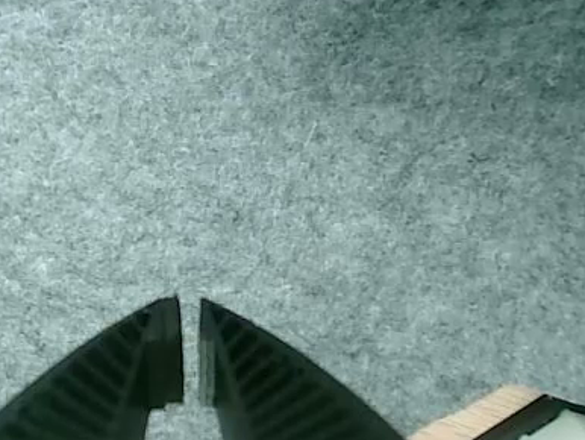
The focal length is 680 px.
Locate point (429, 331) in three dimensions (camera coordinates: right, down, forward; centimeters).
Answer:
(4.2, 3.5, 22.0)

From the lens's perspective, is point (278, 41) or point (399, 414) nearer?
point (278, 41)

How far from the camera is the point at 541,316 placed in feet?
0.716

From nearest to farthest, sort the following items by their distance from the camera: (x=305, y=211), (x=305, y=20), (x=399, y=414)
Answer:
(x=305, y=20) → (x=305, y=211) → (x=399, y=414)

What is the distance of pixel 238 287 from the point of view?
21.3 cm

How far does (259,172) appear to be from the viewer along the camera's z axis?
0.199 metres

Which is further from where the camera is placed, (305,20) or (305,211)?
(305,211)

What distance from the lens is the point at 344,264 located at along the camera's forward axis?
212mm

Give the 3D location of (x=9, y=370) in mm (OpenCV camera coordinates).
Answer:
(-93, 50, 220)

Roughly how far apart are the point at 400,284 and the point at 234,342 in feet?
0.347

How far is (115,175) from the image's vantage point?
7.78 inches

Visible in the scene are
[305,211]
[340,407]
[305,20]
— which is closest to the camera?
[340,407]

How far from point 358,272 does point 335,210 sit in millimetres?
22

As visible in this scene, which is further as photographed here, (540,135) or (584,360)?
(584,360)

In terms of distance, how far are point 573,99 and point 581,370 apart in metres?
0.085

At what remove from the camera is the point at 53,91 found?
0.615 ft

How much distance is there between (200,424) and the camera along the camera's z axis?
0.232 metres

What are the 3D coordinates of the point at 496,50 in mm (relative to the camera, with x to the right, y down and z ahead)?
(55, -46, 191)

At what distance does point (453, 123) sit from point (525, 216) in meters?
0.036

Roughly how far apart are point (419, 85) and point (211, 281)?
0.277 feet

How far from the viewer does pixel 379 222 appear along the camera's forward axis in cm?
20.7

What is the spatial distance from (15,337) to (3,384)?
19 millimetres

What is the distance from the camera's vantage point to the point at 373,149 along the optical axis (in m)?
0.199
